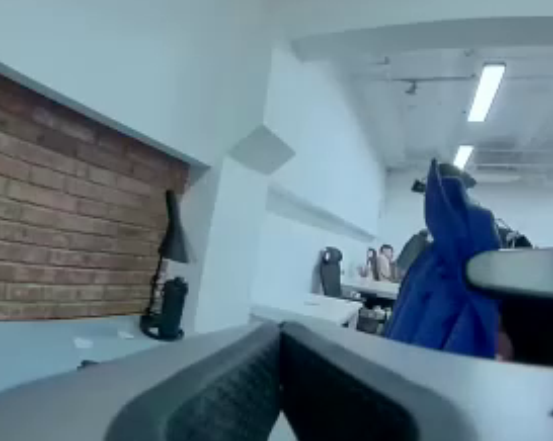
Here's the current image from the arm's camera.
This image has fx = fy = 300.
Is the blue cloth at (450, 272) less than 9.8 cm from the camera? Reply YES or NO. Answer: NO.
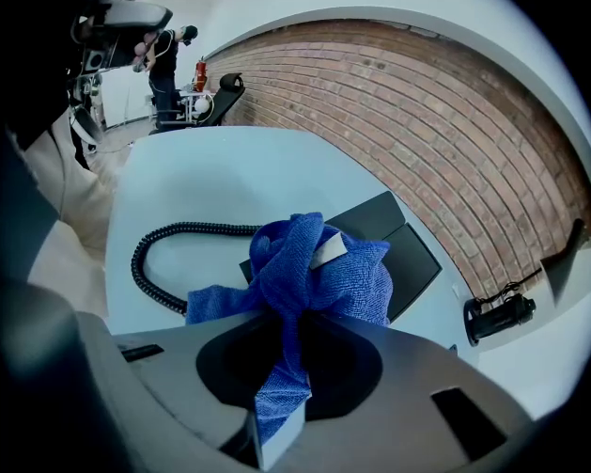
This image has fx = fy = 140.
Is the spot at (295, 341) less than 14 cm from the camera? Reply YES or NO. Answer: YES.
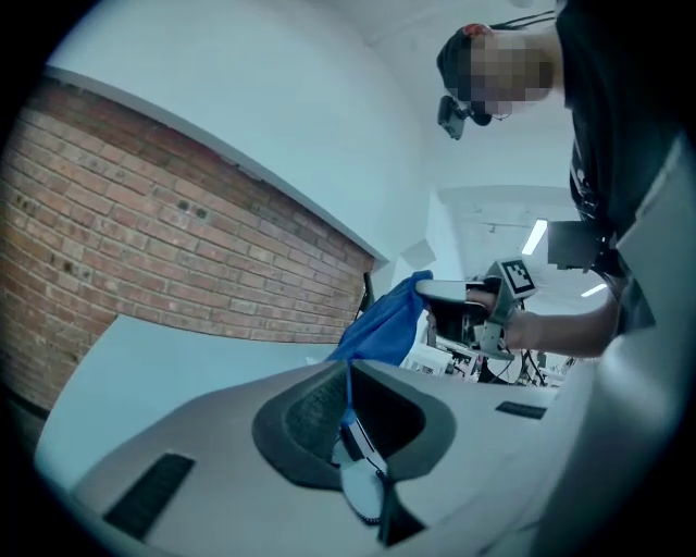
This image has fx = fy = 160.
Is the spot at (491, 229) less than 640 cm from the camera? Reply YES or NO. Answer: YES.
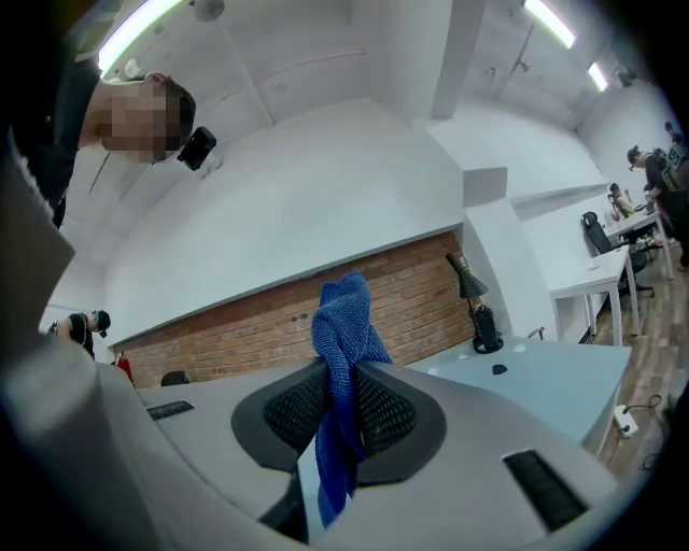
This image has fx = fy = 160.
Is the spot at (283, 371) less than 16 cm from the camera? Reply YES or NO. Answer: YES.
